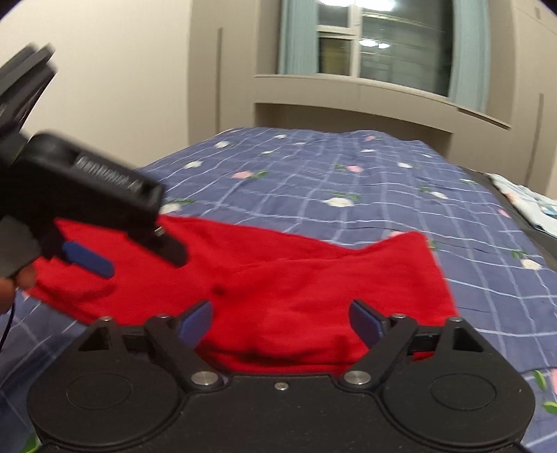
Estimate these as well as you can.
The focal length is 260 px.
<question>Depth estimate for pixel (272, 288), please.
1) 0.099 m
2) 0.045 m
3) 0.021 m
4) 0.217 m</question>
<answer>4)</answer>
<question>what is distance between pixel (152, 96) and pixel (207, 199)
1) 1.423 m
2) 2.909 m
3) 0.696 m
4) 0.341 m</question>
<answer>1)</answer>
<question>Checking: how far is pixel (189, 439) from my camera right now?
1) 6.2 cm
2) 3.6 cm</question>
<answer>2)</answer>
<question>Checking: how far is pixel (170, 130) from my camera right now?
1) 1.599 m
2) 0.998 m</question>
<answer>1)</answer>
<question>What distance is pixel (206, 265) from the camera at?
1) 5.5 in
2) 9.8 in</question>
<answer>2)</answer>
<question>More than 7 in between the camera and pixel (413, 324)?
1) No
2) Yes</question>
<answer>1)</answer>
